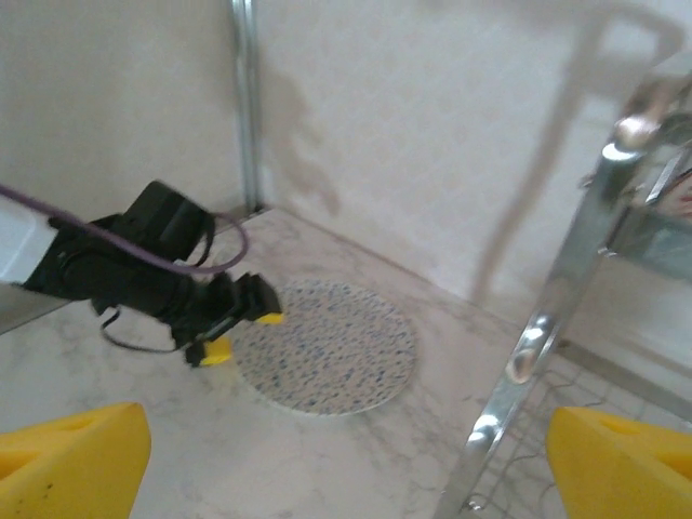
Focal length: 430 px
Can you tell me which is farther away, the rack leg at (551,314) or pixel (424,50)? pixel (424,50)
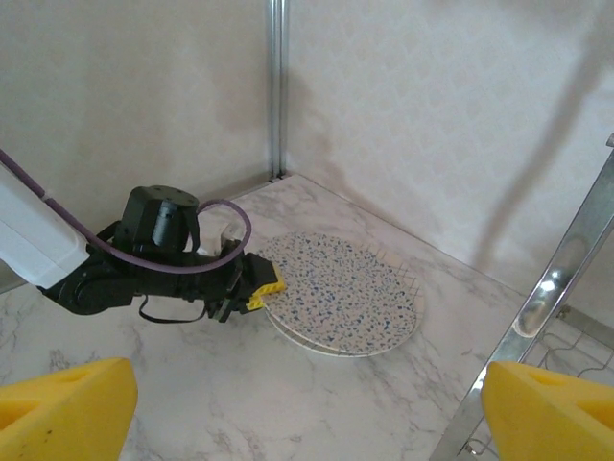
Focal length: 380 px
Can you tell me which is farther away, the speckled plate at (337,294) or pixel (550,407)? the speckled plate at (337,294)
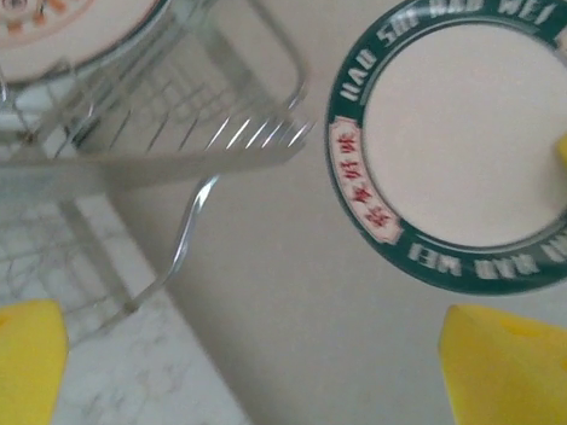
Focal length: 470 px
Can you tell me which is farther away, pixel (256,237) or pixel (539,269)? pixel (256,237)
